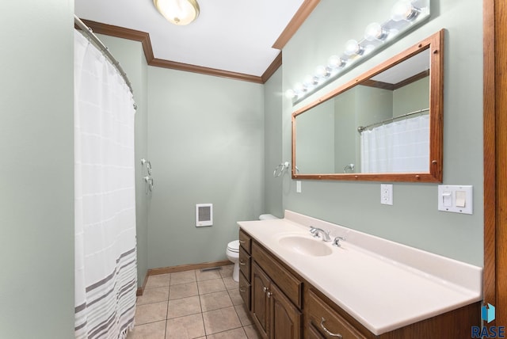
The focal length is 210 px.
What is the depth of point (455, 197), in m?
0.845
